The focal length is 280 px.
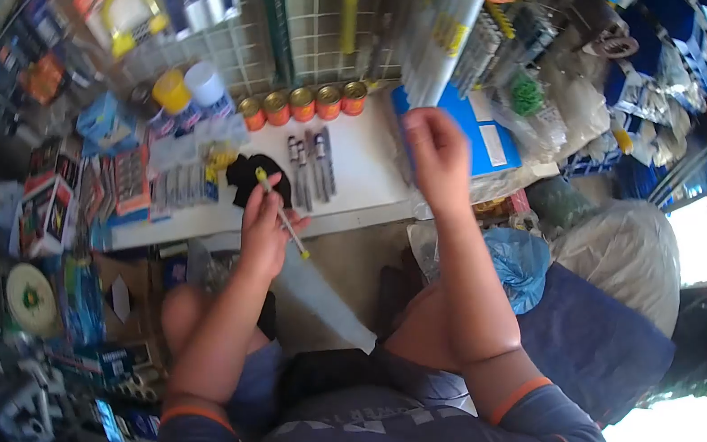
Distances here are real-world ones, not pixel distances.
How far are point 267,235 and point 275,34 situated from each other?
1.035ft

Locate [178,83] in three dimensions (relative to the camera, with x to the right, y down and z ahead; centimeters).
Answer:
(-31.1, -23.5, 36.9)

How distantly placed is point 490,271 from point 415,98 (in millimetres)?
293

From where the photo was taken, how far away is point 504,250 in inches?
25.11

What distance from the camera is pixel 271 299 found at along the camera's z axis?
83.0cm

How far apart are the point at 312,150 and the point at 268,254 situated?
0.273 meters

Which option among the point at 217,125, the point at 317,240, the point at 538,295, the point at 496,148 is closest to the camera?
the point at 217,125

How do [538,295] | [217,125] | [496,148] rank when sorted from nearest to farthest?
[217,125] → [496,148] → [538,295]

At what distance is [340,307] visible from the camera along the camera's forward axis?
0.848 meters

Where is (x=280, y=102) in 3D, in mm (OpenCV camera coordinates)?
(-158, -252, 538)

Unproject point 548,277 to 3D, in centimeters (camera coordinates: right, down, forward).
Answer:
(58.0, 18.1, 66.4)

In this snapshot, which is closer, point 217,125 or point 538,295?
point 217,125

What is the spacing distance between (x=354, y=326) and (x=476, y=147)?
632mm

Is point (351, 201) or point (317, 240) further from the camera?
point (317, 240)

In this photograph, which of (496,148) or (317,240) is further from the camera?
(317,240)

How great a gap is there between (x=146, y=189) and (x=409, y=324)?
600 mm

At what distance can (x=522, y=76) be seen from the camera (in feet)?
1.566

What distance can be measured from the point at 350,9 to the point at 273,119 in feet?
0.978

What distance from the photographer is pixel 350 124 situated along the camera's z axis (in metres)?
0.600

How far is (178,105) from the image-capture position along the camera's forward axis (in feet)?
1.314

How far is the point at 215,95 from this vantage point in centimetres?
41.0

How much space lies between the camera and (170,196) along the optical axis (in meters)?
0.479

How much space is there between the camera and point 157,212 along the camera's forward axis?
0.506m
